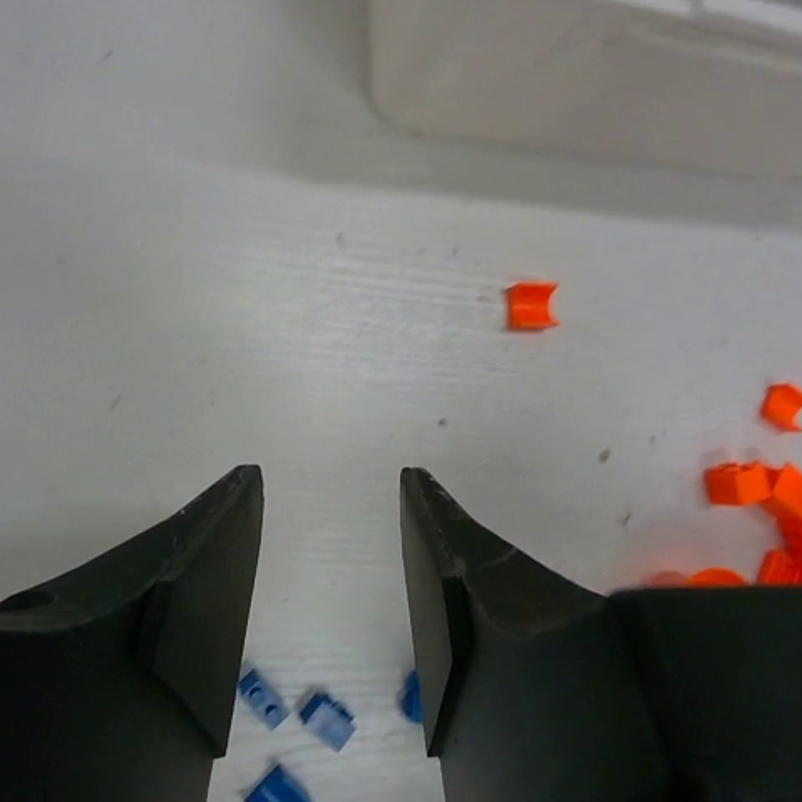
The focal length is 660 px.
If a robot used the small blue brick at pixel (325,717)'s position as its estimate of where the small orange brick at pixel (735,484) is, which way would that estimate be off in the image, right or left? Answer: left
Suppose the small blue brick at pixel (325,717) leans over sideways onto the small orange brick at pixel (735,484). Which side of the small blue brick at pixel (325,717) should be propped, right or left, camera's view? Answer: right
